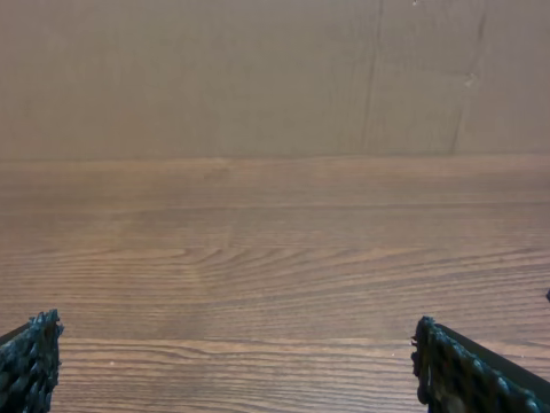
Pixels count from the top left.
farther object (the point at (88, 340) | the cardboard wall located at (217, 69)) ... The cardboard wall located at (217, 69).
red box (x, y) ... Not visible.
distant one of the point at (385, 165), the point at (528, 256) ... The point at (385, 165).
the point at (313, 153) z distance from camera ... 62.4 centimeters.
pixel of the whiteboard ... Not in view.
